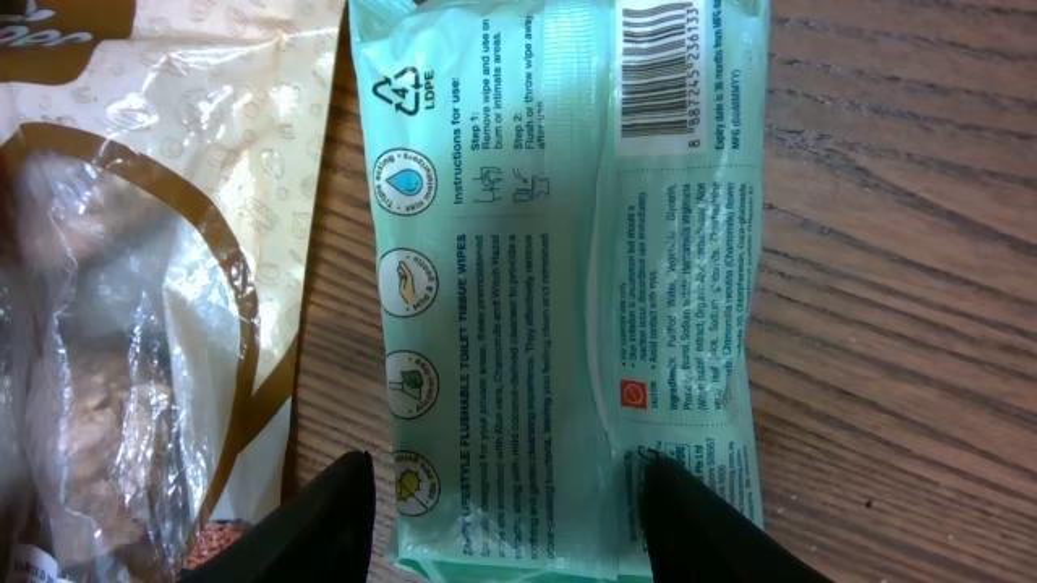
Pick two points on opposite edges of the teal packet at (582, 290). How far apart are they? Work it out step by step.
Physical size: about 6.8 cm
Edge pixels: (379, 290), (751, 290)
Size in pixels = 751 - 379 = 372 px
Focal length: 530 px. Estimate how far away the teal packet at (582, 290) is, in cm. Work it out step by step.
Depth = focal length * physical size / size in pixels = 530 * 6.8 / 372 = 9.7 cm
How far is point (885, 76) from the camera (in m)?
0.104
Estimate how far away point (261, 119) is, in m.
0.112
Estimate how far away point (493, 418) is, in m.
0.098
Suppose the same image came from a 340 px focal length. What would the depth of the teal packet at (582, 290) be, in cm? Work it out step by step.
Depth = focal length * physical size / size in pixels = 340 * 6.8 / 372 = 6.2 cm
